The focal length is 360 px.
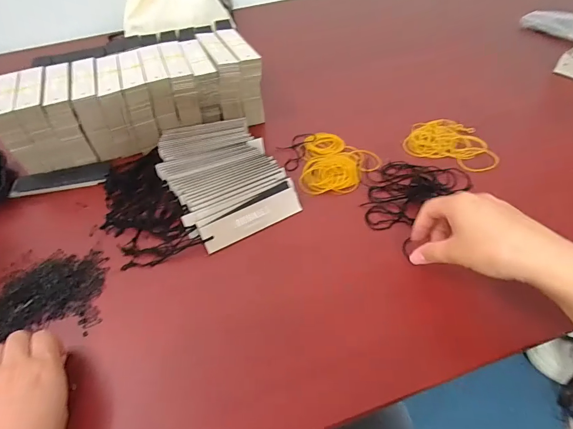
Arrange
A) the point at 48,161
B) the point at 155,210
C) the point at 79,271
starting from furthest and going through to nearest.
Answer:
the point at 48,161 → the point at 155,210 → the point at 79,271

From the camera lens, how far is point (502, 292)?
1.174 ft

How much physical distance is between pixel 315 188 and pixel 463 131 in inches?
10.19

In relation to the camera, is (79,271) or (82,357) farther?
(79,271)

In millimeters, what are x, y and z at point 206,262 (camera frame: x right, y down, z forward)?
(-92, 54, 406)

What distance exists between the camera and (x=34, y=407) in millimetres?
256

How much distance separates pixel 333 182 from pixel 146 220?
24.5cm

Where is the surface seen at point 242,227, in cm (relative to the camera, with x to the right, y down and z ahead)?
(-5.3, 1.5, 42.4)

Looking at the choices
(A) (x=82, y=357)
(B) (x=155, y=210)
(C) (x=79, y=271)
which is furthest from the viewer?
(B) (x=155, y=210)

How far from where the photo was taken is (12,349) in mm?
286

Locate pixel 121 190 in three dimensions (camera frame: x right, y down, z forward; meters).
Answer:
(-0.227, -0.033, 0.479)

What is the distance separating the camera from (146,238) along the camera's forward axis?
430 mm

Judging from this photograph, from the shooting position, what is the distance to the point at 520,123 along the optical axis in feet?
2.484

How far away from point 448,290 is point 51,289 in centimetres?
42.5

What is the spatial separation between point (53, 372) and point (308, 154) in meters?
0.392

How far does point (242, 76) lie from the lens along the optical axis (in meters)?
0.524

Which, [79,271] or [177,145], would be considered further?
[177,145]

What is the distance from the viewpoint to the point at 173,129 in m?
0.530

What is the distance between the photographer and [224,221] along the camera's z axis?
0.421 m

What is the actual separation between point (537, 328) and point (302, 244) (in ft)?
0.765

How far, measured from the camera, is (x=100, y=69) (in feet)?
1.677

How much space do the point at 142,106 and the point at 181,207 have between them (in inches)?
6.73
